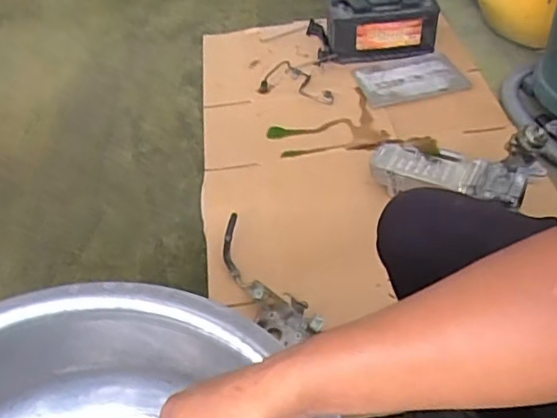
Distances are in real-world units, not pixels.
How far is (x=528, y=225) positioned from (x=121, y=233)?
0.94 metres

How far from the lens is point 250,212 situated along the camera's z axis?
50.73 inches

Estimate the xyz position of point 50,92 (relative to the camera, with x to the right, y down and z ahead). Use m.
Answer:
(-0.677, -0.347, 1.725)

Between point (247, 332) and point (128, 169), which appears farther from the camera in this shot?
point (128, 169)

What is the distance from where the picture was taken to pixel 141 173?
1466 mm

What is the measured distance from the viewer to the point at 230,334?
0.56m

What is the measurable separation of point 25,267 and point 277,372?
102.4 centimetres

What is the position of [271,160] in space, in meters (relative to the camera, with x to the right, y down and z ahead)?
(-0.018, -0.121, 1.452)

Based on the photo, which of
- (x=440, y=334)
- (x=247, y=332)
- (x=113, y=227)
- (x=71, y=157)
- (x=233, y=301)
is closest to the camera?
(x=440, y=334)

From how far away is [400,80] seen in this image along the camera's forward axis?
5.288 feet

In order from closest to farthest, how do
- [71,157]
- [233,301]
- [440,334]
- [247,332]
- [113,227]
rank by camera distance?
1. [440,334]
2. [247,332]
3. [233,301]
4. [113,227]
5. [71,157]

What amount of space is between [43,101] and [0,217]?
1.480 ft

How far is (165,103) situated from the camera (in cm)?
161.9

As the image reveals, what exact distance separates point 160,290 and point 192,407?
0.17 meters

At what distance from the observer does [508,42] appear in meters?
1.77

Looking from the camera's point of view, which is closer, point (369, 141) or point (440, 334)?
point (440, 334)

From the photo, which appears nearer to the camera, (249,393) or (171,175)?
(249,393)

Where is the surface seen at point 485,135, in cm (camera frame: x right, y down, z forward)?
(52.2, -18.5, 144.9)

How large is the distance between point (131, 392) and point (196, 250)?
648mm

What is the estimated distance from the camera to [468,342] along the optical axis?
1.239 feet

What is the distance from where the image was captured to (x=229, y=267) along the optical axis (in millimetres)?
1202

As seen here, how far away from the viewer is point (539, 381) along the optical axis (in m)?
0.37

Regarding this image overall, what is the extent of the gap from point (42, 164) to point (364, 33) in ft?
3.07
